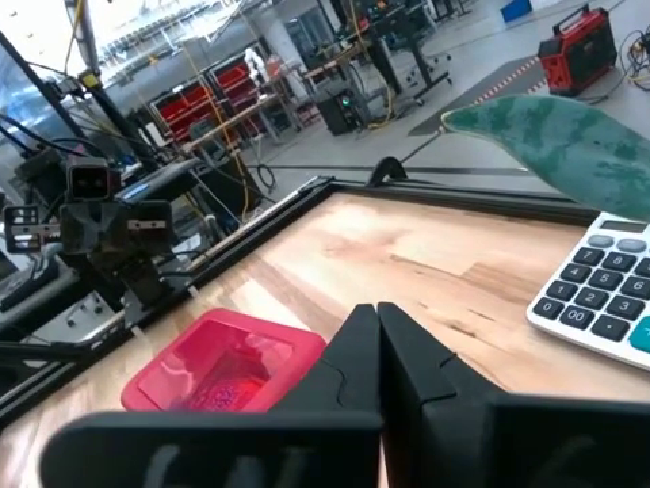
farther from viewpoint the point at <114, 80> vs the point at <88, 92>: the point at <114, 80>
the point at <614, 229> z distance from camera: 0.33 metres
depth of the point at <647, 109>: 2.52 metres
